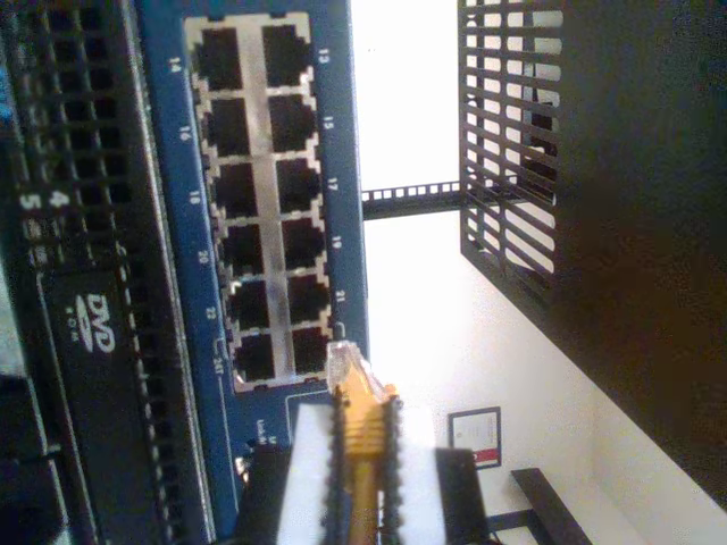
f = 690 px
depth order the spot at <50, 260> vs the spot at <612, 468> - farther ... The spot at <612, 468>.
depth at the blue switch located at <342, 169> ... 0.16 metres.
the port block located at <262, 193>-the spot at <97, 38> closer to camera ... The spot at <97, 38>.
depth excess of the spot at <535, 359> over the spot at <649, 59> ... 2.91 metres.
